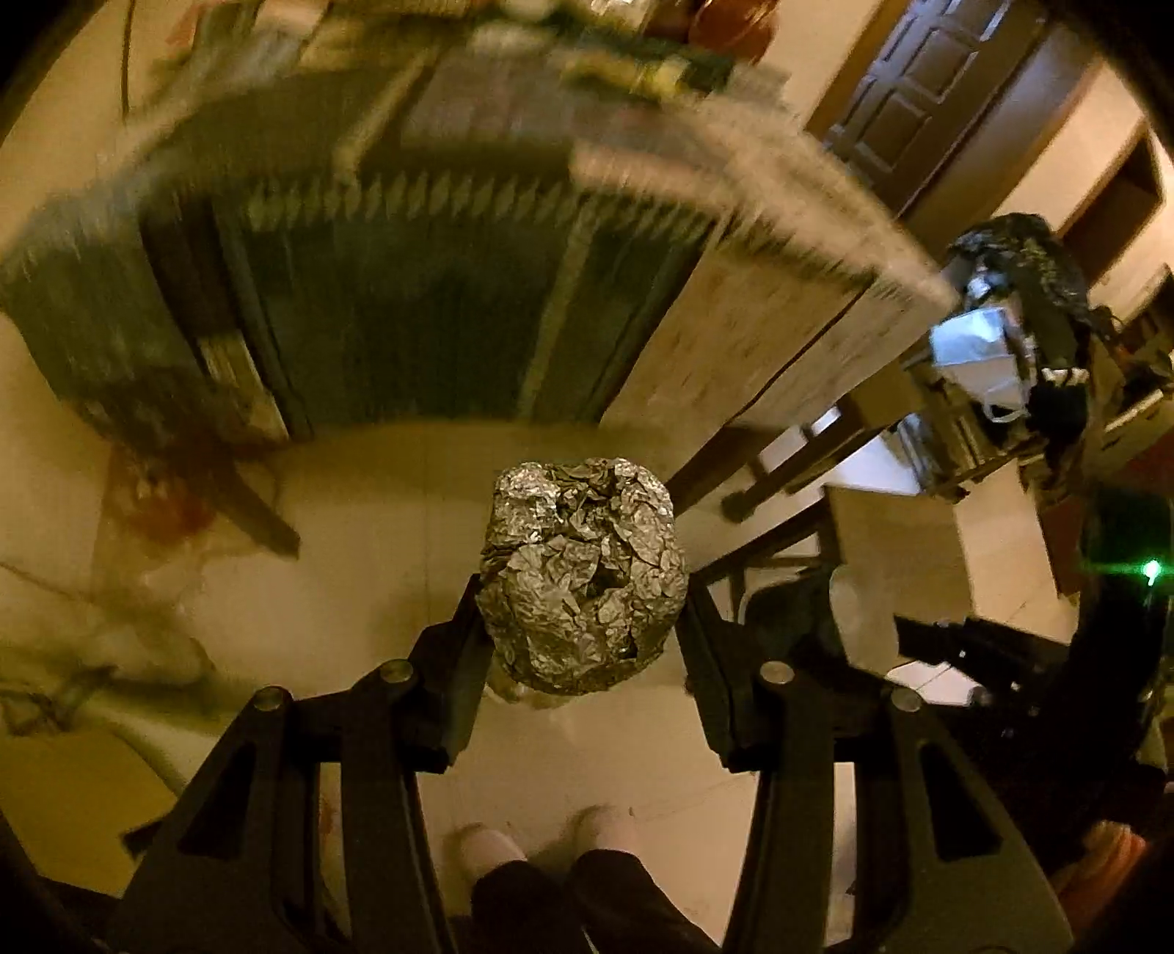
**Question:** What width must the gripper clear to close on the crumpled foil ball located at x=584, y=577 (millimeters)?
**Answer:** Looks like 49 mm.

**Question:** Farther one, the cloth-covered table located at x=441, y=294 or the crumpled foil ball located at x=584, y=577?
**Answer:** The cloth-covered table is further.

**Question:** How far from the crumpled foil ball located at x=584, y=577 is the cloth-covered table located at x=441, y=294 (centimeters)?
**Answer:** Just about 17.6 cm.

